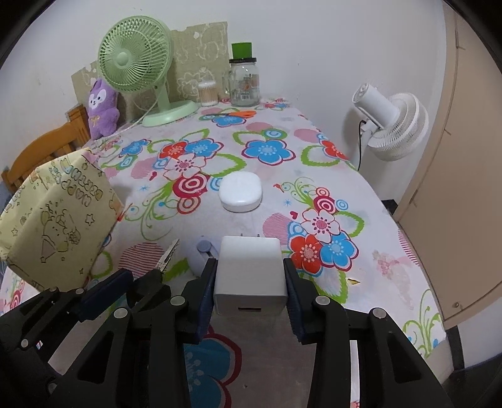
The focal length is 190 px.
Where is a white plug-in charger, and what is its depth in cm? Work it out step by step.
Location: (250, 276)
Edges: (216, 275), (285, 279)
Size in pixels = √((285 − 216)² + (279 − 275)²) = 69 px
Actual size ≈ 3.7 cm
Distance = focal length × actual size / size in pixels = 190 × 3.7 / 69 = 10.2 cm
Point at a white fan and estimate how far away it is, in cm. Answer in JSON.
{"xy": [389, 125], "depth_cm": 46.1}
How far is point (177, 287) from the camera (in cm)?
14.8
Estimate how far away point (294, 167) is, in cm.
25.4
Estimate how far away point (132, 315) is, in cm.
6.7
